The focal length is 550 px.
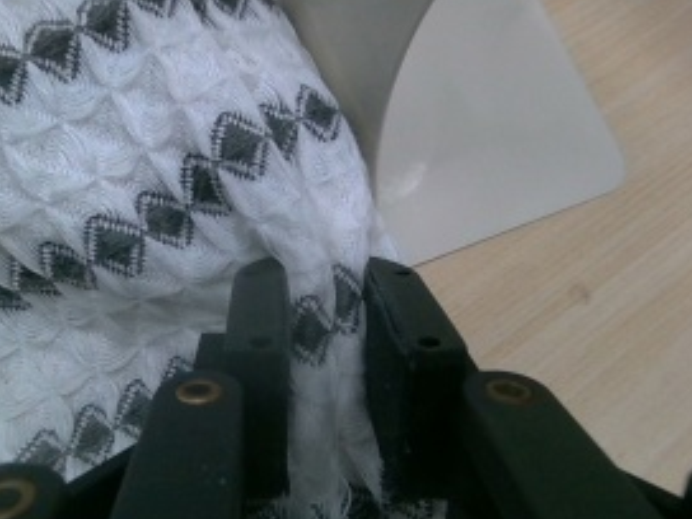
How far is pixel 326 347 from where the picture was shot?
0.091 m

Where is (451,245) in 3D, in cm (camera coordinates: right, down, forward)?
(2.6, -0.4, 14.7)

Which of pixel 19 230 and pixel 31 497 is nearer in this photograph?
pixel 31 497

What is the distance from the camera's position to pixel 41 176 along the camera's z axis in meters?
0.084

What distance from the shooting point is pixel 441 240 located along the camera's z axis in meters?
0.146

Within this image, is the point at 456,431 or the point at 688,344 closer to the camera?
the point at 456,431

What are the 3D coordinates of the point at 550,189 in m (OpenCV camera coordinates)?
(0.055, -0.019, 0.161)

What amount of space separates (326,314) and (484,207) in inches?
2.99

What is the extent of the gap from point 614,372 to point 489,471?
9.9cm

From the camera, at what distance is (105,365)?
3.55 inches

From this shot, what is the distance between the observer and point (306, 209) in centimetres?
9.4

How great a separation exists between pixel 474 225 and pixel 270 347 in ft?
0.296

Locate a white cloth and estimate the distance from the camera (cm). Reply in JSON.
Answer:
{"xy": [113, 204], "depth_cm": 8.7}

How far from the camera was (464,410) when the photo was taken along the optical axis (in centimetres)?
7.4

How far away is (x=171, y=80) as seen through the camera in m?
0.090

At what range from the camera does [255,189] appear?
0.301ft

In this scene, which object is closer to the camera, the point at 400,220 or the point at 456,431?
the point at 456,431

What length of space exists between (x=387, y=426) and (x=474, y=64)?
0.119 m
